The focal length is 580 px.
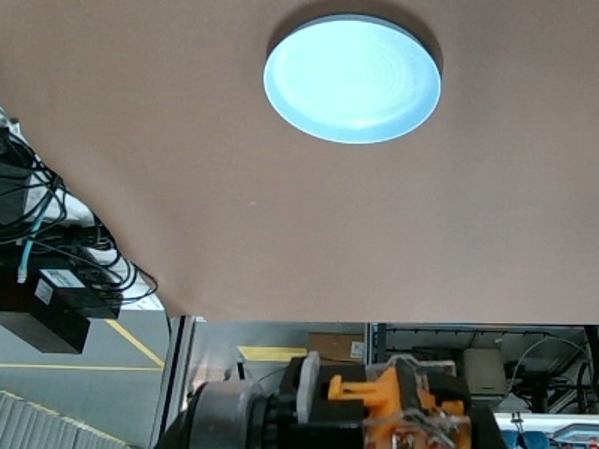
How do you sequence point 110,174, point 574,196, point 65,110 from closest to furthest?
point 65,110 → point 574,196 → point 110,174

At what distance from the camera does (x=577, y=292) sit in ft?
3.406

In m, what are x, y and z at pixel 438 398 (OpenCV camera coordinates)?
(0.036, 0.045, 0.145)

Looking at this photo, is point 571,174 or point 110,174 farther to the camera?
point 110,174

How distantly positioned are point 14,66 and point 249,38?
26.5cm

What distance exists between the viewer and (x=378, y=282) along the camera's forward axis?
106.1 cm

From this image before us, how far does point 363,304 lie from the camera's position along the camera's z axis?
1160mm

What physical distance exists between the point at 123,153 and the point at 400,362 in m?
0.690

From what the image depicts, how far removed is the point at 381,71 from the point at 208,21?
0.582 ft

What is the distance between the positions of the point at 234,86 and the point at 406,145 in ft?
0.717

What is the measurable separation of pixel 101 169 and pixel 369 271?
0.469 metres

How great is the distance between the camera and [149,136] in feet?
2.445

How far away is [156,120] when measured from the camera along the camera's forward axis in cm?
71.4

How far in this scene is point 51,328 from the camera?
1112 millimetres

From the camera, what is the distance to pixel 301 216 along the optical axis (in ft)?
2.896

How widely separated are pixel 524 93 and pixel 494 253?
384 mm

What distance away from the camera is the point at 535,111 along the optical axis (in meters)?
0.629

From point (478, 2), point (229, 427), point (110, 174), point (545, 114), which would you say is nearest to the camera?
point (229, 427)

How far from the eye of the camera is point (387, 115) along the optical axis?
0.657 meters

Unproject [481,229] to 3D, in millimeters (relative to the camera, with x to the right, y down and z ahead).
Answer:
(281, 8, 867)

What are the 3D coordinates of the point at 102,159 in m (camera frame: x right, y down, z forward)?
(-0.256, -0.086, 0.799)

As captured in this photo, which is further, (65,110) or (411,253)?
(411,253)
